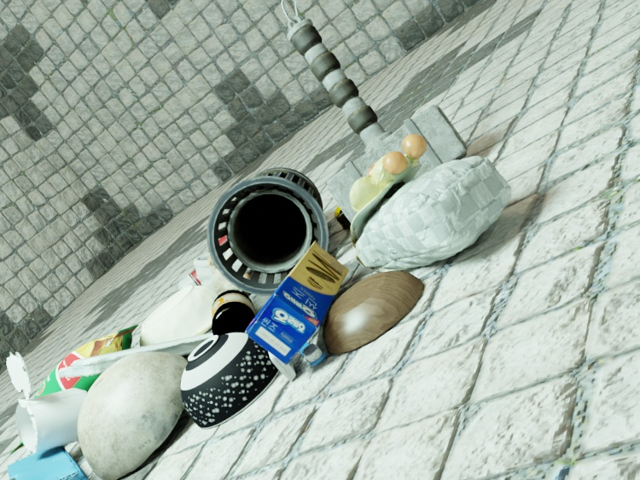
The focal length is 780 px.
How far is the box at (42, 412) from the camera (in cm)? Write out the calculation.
Edge pixels: (10, 354), (75, 441)
True size ~ 15.3 cm
Apparent size = sqrt((75 - 10)**2 + (441 - 354)**2) = 109 px
Distance from the camera = focal length * true size / apparent size = 780 * 15.3 / 109 = 109.5 cm
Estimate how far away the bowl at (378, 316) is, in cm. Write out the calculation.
Edge pixels: (324, 344), (418, 278)
True size ~ 11.5 cm
Apparent size = sqrt((418 - 324)**2 + (344 - 278)**2) = 115 px
Distance from the camera = focal length * true size / apparent size = 780 * 11.5 / 115 = 78.0 cm
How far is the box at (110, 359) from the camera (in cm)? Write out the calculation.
Edge pixels: (60, 369), (210, 336)
True size ~ 21.7 cm
Apparent size = sqrt((210 - 60)**2 + (369 - 336)**2) = 154 px
Distance from the camera = focal length * true size / apparent size = 780 * 21.7 / 154 = 109.9 cm
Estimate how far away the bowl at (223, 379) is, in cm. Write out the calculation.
Edge pixels: (184, 410), (261, 346)
True size ~ 11.1 cm
Apparent size = sqrt((261 - 184)**2 + (410 - 346)**2) = 100 px
Distance from the camera = focal length * true size / apparent size = 780 * 11.1 / 100 = 86.6 cm
